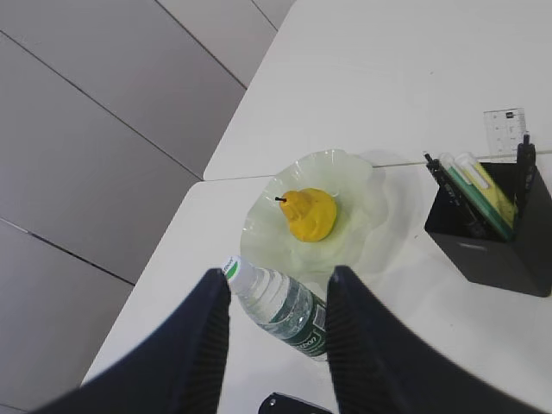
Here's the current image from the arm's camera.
Query: please estimate depth for the surface at [399, 15]
In meters, please. Digits only.
Result: 0.801
Query: Range to the surface at [273, 371] (meters)? Digits only.
Result: 0.521
Query: Give the depth of the surface at [194, 69] relative to the camera. In meters, please. Digits only.
Result: 1.540
Query: Which of the surface at [156, 147] and the surface at [12, 203] is at the front, depth-wise?
Result: surface at [12, 203]
